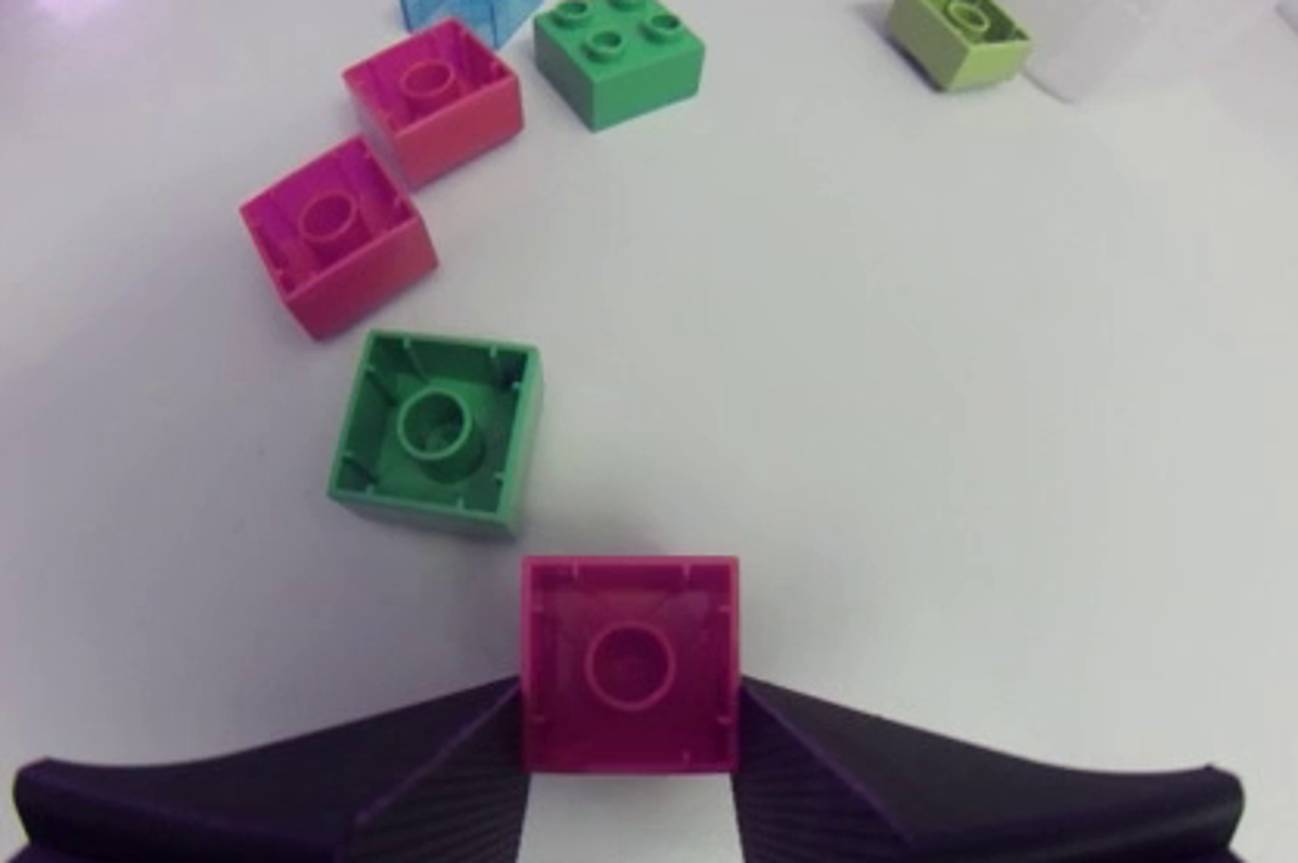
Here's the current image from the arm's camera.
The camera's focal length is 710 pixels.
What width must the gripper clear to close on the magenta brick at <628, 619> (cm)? Best guess: 3.1 centimeters.
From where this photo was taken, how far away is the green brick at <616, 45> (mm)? Somewhere near 141 millimeters.
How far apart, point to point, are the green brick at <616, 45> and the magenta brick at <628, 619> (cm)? They're about 13.1 centimeters apart.
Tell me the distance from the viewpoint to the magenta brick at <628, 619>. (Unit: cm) Around 10.4 centimeters.
